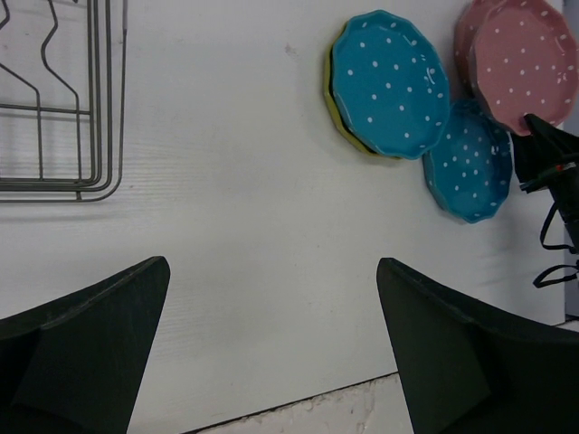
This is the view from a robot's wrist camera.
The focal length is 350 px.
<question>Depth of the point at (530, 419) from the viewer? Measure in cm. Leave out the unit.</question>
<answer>6.2</answer>
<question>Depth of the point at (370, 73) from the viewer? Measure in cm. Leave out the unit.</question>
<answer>45.4</answer>
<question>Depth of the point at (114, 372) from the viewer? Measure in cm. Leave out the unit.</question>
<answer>10.3</answer>
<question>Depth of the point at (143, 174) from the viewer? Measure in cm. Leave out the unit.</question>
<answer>36.2</answer>
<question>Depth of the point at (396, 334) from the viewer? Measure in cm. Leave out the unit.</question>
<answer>12.6</answer>
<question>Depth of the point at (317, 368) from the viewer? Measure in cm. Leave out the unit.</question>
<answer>45.4</answer>
